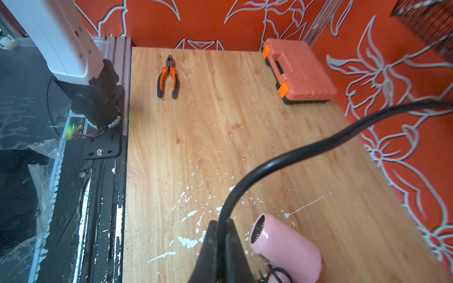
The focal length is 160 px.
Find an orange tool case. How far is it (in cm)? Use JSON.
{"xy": [304, 84], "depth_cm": 52.3}
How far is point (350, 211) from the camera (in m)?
0.409
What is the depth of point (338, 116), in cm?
56.9
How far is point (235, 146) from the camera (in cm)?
43.2
